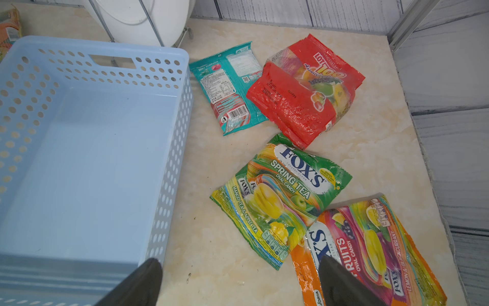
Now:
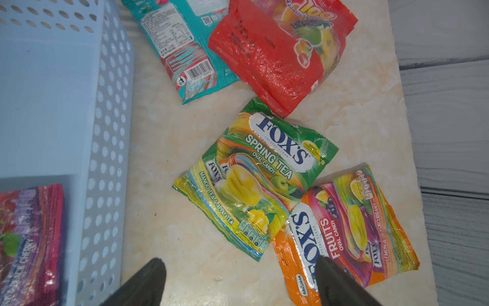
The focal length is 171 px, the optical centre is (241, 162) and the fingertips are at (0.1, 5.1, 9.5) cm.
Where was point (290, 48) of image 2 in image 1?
[307, 97]
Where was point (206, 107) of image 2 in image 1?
[240, 138]
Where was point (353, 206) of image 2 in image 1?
[370, 231]
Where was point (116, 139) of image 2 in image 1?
[176, 156]
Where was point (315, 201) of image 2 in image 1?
[332, 221]
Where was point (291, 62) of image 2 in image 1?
[309, 108]
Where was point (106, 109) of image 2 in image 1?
[175, 135]
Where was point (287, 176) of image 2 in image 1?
[305, 196]
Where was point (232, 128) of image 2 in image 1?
[260, 154]
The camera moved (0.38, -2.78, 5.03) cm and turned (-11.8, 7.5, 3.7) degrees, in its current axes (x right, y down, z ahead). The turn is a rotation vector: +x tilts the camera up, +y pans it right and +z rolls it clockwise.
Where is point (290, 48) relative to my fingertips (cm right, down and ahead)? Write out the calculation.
Match in image 1: (307, 97)
Lens distortion: small
Corrected for the turn = (307, 97) rotated by (11.8, -7.5, -3.7) degrees = (282, 53)
Shift in x = 282 - 290 = -8 px, too small to triangulate
Depth: about 19.1 cm
Right of the camera: about 5.5 cm
Down from the camera: about -11.9 cm
Offset = (right, down, depth) - fingertips = (5.5, -11.9, 19.1) - (0.1, 5.1, 9.5) = (5.4, -17.0, 9.6) cm
Would the fingertips close on that exact spot? no
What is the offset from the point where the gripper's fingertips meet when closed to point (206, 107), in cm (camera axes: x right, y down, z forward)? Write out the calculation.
Match in image 1: (240, 138)
Lens distortion: small
Corrected for the turn = (240, 138) rotated by (11.8, -7.5, -3.7) degrees = (214, 101)
Shift in x = 214 - 206 = 8 px, too small to triangulate
Depth: about 23.2 cm
Right of the camera: about -4.7 cm
Down from the camera: about -7.0 cm
Offset = (right, down, depth) - fingertips = (-4.7, -7.0, 23.2) - (0.1, 5.1, 9.5) = (-4.8, -12.1, 13.7) cm
Would the fingertips close on that exact spot? no
